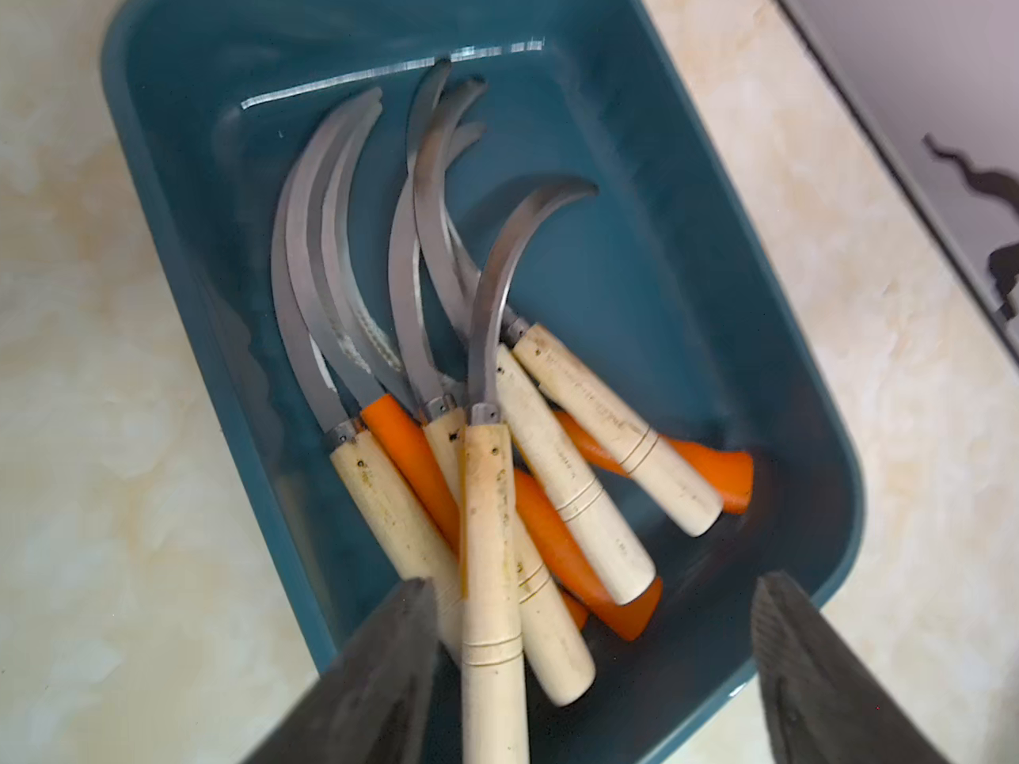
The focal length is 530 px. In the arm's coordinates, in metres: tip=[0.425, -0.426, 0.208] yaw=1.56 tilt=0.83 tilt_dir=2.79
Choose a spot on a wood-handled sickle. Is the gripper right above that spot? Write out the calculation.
Wood-handled sickle: pixel (496, 746)
Where the gripper would land: (482, 543)
Gap right in the image ≈ 0.007 m
Gap up in the image ≈ -0.060 m
Image right, in the arm's axes = (cos(yaw), sin(yaw)) = (cos(1.56), sin(1.56)) = (0.011, 1.000)
Image up, in the arm's axes = (-sin(yaw), cos(yaw)) = (-1.000, 0.011)
Move = gap right × image right + gap up × image up = 0.007 × (0.011, 1.000) + (-0.060) × (-1.000, 0.011) = (0.060, 0.006) m
Target = tip + move = (0.425, -0.426) + (0.060, 0.006) = (0.485, -0.420) m
Length of the move = √(0.060² + 0.006²) = 0.060 m
Lined up (within 0.02 m)? 0.060 ≥ 0.02, so no
